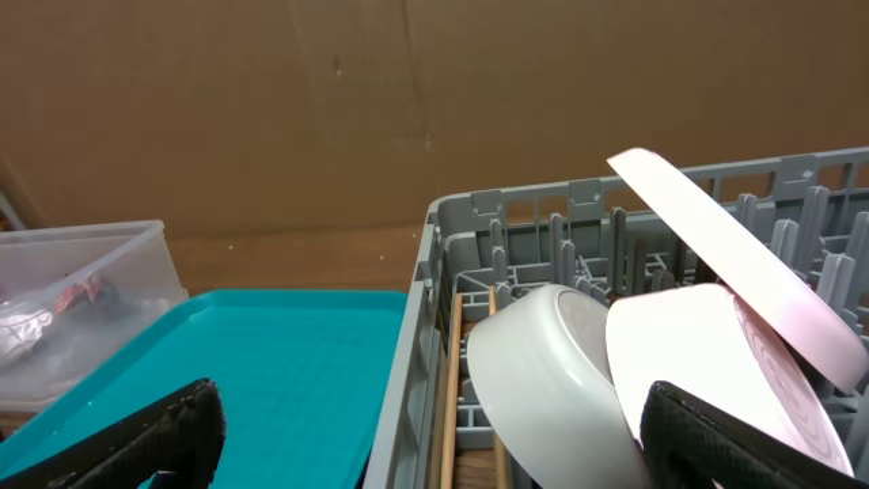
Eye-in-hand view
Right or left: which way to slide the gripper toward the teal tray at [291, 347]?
Left.
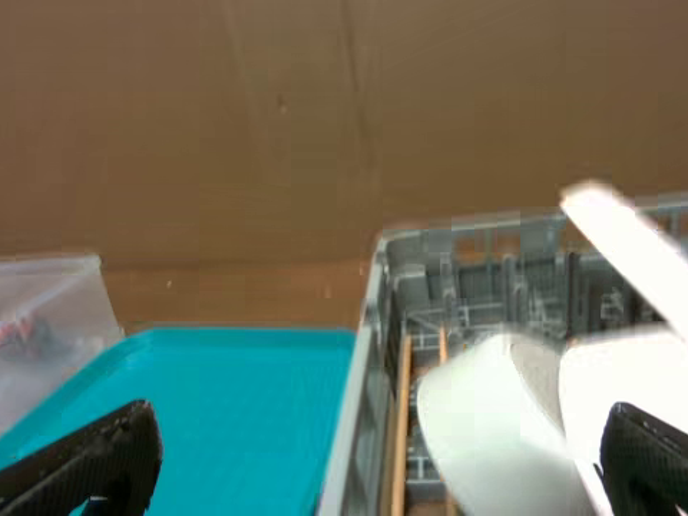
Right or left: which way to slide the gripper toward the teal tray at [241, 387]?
Left.
